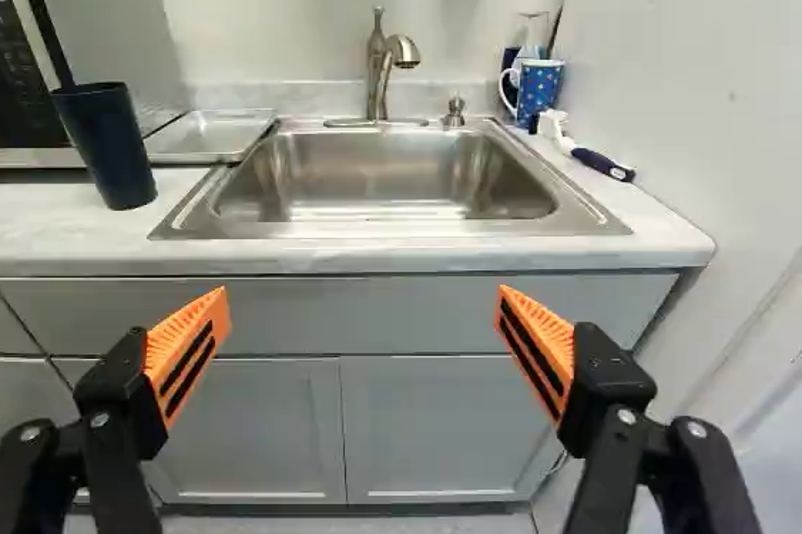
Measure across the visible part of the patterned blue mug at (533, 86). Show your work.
Real size: about 10.3 cm
Edge pixels: (520, 71), (551, 105)
Size in pixels = sqrt((551 - 520)^2 + (105 - 71)^2) = 46 px
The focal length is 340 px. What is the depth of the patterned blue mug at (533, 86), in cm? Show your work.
Distance from the camera = focal length * real size / size in pixels = 340 * 10.3 / 46 = 76.1 cm
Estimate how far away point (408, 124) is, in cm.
84.0
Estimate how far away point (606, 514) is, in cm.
7.9
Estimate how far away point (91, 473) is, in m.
0.089
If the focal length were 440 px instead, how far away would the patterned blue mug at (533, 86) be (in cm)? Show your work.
Distance from the camera = focal length * real size / size in pixels = 440 * 10.3 / 46 = 98.5 cm
